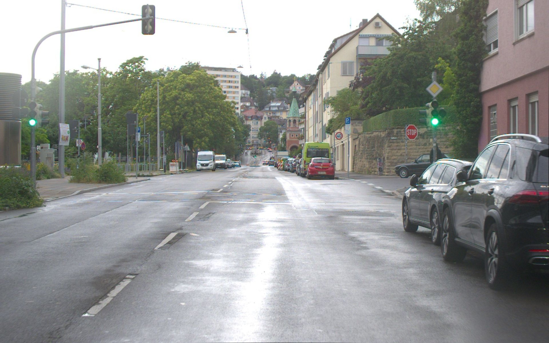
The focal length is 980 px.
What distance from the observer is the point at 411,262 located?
556 inches

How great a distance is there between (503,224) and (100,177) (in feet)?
117

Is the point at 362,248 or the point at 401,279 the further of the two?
the point at 362,248

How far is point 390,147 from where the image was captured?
6507 cm

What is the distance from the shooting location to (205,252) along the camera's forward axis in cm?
1484

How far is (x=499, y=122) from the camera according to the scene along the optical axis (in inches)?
1321

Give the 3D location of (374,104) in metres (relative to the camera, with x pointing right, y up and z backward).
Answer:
(8.04, 5.02, -77.67)

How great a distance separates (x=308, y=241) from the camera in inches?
655

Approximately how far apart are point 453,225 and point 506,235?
3359 mm

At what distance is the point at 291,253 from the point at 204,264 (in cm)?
191

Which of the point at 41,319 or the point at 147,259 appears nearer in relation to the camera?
the point at 41,319

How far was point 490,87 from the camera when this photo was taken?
112 feet

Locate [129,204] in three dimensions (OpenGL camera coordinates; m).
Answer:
(-4.03, -1.03, -27.63)

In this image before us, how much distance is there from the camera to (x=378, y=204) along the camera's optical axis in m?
28.6

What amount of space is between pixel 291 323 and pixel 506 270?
122 inches

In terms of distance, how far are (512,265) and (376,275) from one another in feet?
6.61

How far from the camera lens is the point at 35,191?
27703mm

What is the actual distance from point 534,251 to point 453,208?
160 inches

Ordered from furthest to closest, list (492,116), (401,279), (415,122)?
(415,122)
(492,116)
(401,279)

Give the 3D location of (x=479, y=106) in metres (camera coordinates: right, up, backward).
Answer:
(7.28, 2.14, -34.50)

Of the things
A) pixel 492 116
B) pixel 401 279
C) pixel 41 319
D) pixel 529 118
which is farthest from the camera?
pixel 492 116

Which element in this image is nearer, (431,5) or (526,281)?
(526,281)

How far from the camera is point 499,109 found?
33.5 meters
